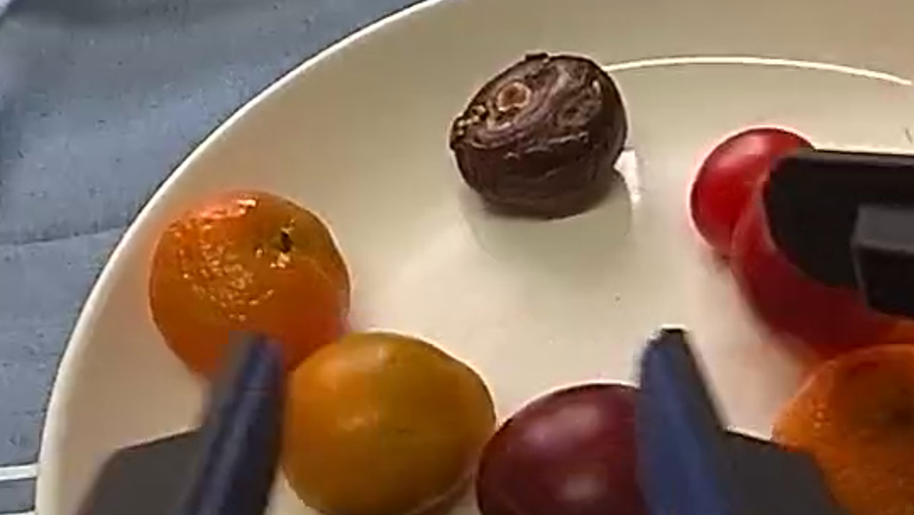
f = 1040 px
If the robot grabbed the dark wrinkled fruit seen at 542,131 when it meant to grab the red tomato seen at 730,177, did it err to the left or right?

left

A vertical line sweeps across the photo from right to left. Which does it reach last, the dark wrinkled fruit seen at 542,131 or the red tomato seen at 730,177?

the dark wrinkled fruit

